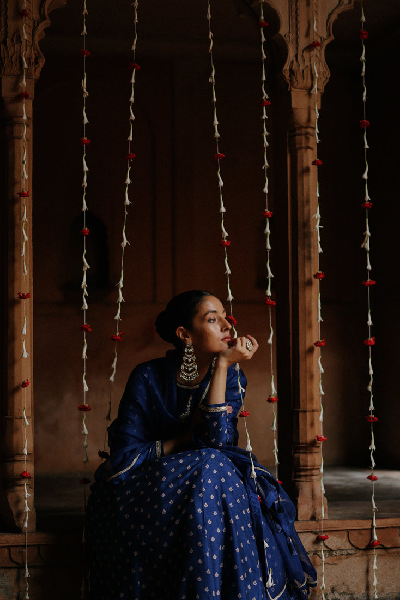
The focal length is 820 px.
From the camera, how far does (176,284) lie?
7.75m

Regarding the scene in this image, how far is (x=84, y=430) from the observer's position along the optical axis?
4.49 meters

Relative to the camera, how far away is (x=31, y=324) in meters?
4.63

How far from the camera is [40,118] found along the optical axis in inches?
302

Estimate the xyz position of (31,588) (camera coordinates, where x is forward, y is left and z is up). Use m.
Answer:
(4.32, 0.89, -1.53)

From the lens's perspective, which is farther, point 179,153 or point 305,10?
point 179,153

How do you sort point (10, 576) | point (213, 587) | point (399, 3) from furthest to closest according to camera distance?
point (399, 3) > point (10, 576) > point (213, 587)

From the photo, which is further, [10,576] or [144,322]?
[144,322]

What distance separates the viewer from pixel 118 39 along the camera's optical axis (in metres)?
7.66

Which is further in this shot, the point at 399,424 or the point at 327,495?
the point at 399,424

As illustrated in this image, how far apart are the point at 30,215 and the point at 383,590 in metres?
2.93

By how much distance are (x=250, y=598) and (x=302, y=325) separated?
1673 mm

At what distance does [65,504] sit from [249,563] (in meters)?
1.99

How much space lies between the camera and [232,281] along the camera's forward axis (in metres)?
7.83

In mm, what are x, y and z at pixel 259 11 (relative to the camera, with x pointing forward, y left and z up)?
(4885, -356, 1714)

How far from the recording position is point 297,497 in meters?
4.61

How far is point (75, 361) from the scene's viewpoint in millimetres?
7556

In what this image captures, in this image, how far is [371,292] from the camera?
8037 millimetres

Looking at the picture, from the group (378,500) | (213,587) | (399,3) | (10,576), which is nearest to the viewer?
(213,587)

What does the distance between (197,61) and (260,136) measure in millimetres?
932

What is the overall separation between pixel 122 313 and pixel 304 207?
10.8 feet

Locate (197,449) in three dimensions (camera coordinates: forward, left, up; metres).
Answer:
(4.02, 0.01, -0.74)

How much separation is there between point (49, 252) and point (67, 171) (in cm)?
79
